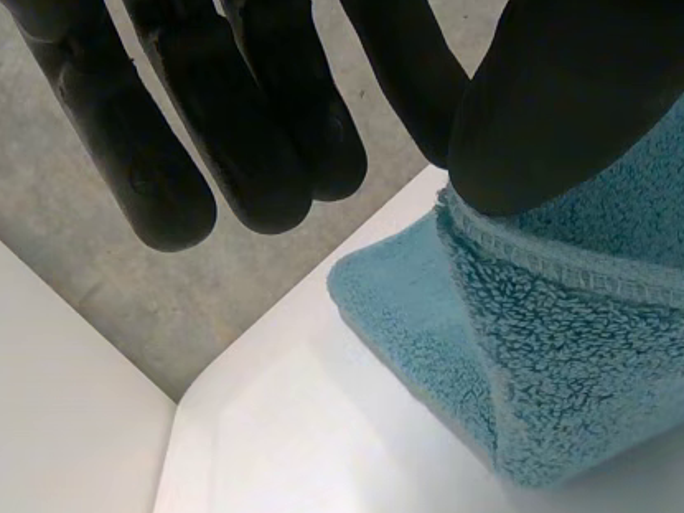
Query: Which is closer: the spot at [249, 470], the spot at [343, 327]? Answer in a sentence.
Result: The spot at [249, 470] and the spot at [343, 327] differ in depth, and the closer of them is the spot at [249, 470].
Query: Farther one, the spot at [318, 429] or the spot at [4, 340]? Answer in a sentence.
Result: Between the spot at [318, 429] and the spot at [4, 340], the more distant from the lens is the spot at [4, 340].
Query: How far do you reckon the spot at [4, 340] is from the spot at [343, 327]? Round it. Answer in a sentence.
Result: The estimated distance from the spot at [343, 327] to the spot at [4, 340] is 26 centimeters.
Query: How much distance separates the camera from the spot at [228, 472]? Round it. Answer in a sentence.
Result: The spot at [228, 472] appears at a camera distance of 43 centimeters.
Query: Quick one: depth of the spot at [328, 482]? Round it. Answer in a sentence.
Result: In this image, the depth of the spot at [328, 482] is roughly 32 centimeters.
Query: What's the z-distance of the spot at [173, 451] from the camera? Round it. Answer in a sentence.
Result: In this image, the depth of the spot at [173, 451] is roughly 55 centimeters.
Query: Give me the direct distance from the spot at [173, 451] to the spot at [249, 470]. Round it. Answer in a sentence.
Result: A straight line from the spot at [173, 451] to the spot at [249, 470] would be 17 centimeters long.
